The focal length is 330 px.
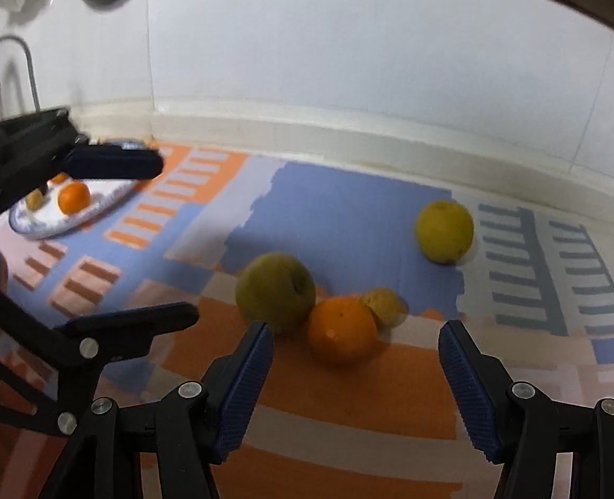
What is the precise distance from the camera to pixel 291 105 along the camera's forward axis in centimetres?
36.8

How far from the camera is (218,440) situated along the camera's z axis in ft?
0.221

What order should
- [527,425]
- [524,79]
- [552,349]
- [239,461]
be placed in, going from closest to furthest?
[527,425], [239,461], [552,349], [524,79]

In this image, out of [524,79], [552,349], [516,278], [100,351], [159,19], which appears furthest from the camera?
[159,19]

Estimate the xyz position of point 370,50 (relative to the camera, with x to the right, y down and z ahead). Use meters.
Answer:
(0.062, -0.213, 0.297)

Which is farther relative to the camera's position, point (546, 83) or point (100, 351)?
point (546, 83)

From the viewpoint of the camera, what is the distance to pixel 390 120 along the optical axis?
1.128ft

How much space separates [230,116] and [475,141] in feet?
0.992

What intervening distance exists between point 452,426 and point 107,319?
0.577 ft

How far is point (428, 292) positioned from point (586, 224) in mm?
263

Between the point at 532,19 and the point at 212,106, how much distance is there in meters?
0.402

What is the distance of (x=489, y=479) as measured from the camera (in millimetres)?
122

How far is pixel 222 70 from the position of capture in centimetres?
36.0

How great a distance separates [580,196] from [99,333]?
46.9 cm

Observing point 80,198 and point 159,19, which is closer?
point 80,198

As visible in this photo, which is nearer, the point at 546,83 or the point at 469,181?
the point at 546,83

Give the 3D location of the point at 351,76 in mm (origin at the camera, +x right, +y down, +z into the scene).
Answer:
(44, -192, 324)

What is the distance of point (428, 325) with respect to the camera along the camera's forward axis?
8.10 inches

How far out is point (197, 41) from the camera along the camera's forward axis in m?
0.340

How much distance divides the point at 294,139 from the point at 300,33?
13.0 cm

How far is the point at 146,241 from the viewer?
26.8 centimetres

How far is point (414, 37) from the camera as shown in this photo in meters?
0.273

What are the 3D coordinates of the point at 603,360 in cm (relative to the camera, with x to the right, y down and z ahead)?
(22.0, 9.0, 16.0)
